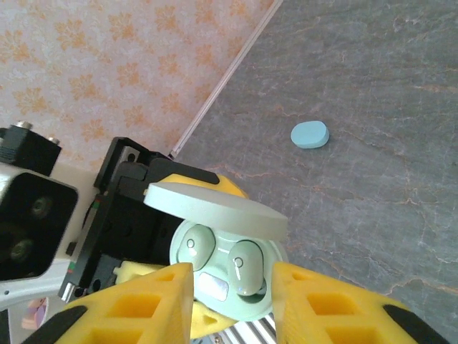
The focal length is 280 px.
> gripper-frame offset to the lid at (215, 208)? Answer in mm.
left: 6 millimeters / up: 21 millimeters / forward: 8 millimeters
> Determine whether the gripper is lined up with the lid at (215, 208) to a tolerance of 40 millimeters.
yep
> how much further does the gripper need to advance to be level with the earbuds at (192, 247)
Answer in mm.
29 millimeters
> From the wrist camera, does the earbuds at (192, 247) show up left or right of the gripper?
left
